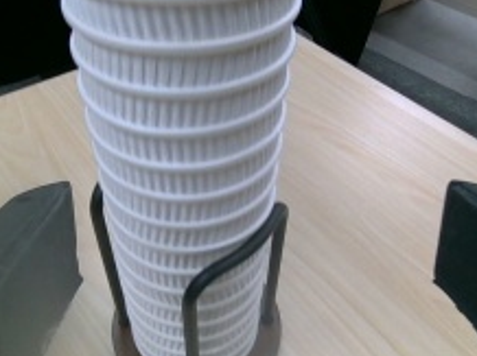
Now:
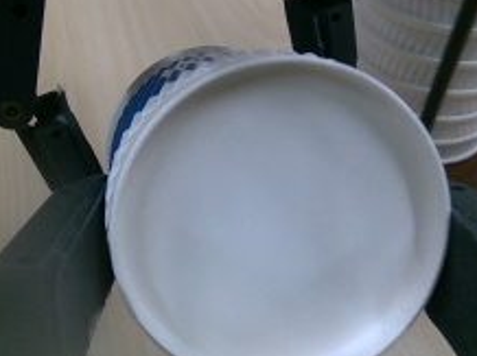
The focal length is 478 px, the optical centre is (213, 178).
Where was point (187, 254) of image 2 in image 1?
out of view
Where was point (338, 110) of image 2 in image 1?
out of view
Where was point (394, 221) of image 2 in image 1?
out of view
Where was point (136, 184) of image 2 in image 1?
out of view
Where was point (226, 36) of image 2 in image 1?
hidden
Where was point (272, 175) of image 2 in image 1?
out of view
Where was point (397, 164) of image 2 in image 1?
out of view
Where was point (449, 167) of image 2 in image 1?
out of view
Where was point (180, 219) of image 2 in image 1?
out of view
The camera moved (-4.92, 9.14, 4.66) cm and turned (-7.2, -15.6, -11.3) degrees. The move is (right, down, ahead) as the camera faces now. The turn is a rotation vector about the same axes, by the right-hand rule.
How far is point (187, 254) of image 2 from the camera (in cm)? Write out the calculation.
In image 1: out of view, so can't triangulate
Depth ~ 8.0 cm
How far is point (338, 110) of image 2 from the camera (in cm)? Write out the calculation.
In image 1: out of view, so can't triangulate
Depth ~ 7.7 cm
